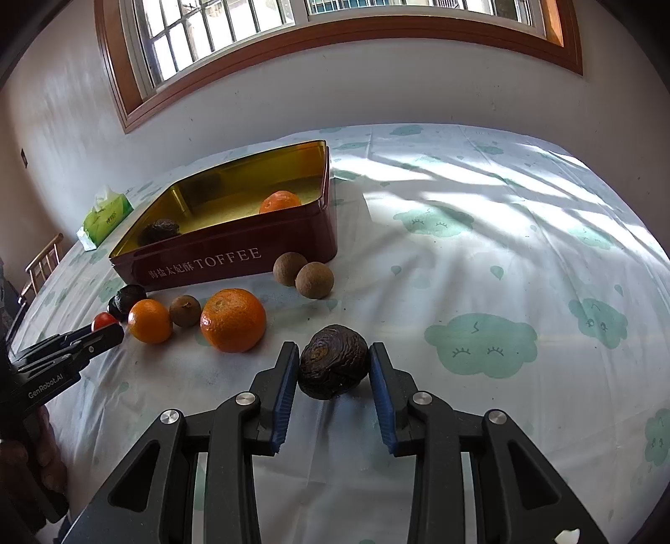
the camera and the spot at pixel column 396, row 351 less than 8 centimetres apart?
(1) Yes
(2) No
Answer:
2
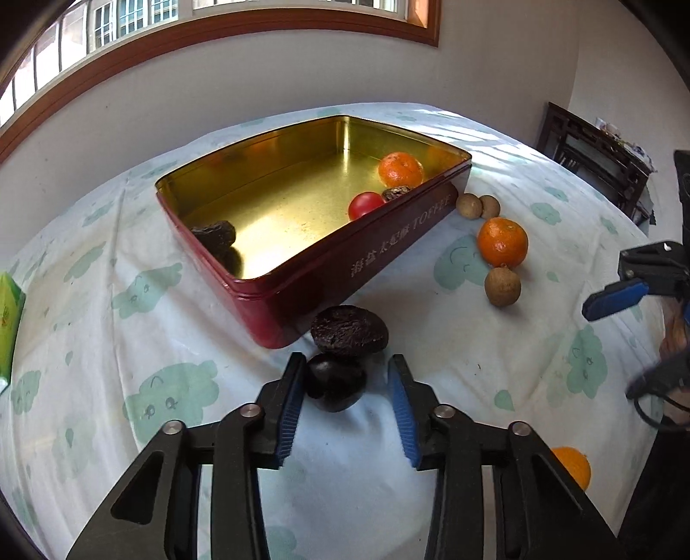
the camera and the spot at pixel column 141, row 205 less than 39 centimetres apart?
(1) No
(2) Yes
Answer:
2
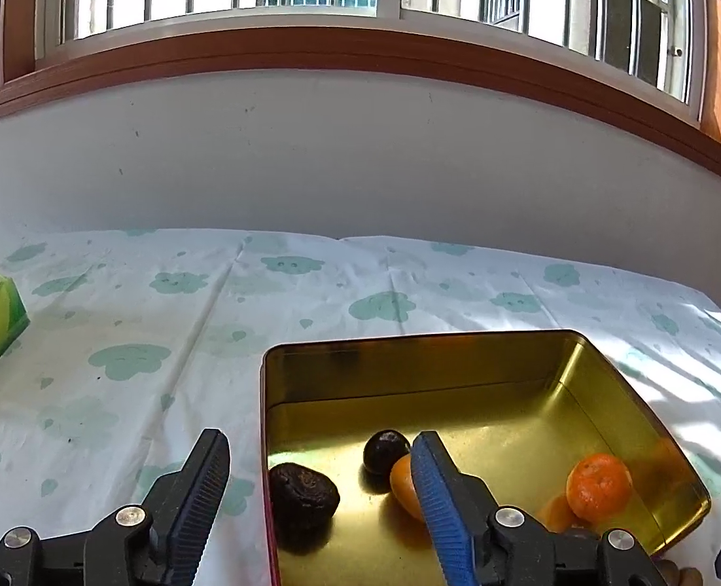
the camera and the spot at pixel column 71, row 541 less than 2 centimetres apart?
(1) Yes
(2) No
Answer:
2
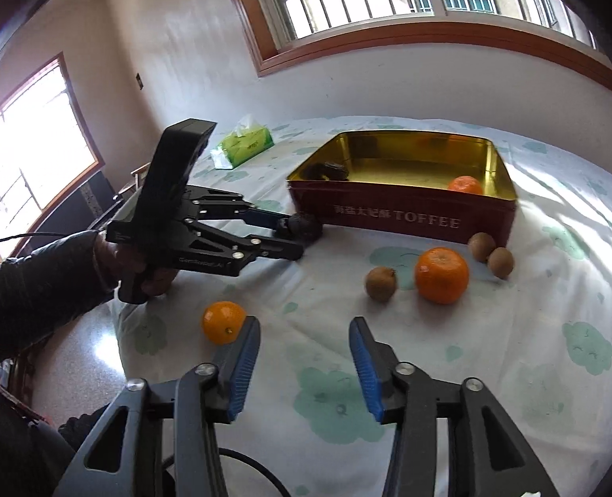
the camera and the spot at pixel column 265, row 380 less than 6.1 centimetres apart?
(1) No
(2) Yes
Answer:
1
